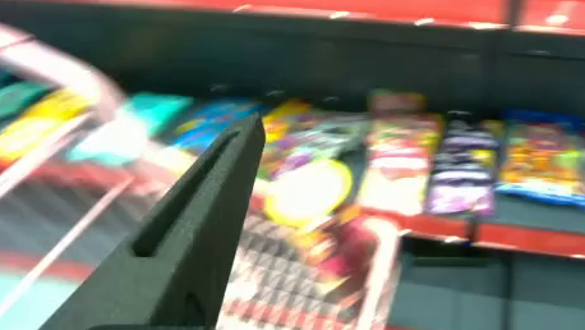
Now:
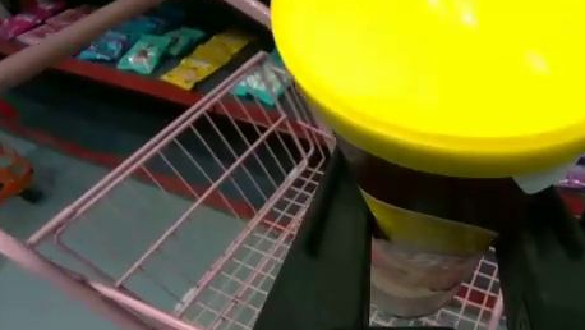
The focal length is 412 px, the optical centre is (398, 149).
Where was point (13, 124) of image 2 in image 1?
out of view
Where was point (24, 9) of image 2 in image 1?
out of view
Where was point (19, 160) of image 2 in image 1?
out of view
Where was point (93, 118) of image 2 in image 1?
out of view
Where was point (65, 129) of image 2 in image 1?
out of view
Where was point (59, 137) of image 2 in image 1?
out of view
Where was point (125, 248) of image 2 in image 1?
out of view
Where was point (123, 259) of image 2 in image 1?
out of view
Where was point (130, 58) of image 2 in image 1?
out of view
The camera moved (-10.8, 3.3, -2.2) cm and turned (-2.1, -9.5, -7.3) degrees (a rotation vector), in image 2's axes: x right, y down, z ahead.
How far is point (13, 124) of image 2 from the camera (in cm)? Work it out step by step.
Match in image 1: out of view, so can't triangulate
Estimated depth ≈ 165.6 cm
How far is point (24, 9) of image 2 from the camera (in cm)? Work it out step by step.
Match in image 1: out of view, so can't triangulate
Estimated depth ≈ 128.7 cm
